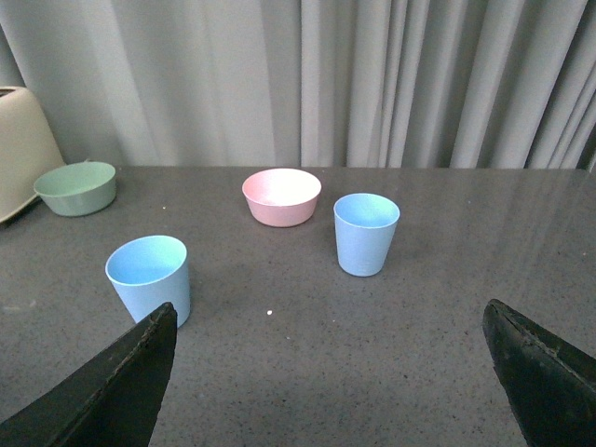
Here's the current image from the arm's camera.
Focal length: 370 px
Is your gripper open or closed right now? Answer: My gripper is open, with its two fingers spread wide apart.
Quick one: depth of the surface at <233, 285> (inches)? Use a full sentence. Answer: From the lens, the surface at <233, 285> is about 17.8 inches away.
How far is the surface at <351, 78> from me, looking through this camera (inches)? Use a full sentence. Answer: The surface at <351, 78> is at a depth of 26.1 inches.
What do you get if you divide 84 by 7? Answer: Dividing 84 by 7 gives 12.
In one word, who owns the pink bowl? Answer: Unknown
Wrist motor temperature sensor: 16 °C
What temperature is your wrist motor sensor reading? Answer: My wrist motor temperature sensor reads 16 °C.
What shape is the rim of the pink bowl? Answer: Round, like a circle
